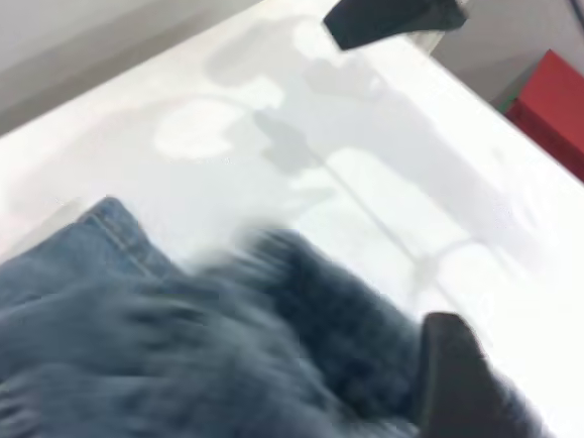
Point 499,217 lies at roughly 499 mm from the camera.
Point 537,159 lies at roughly 565 mm from the camera.
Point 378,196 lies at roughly 452 mm from the camera.
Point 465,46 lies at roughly 1177 mm from the camera.
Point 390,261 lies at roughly 421 mm from the camera.
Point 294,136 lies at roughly 447 mm from the camera.
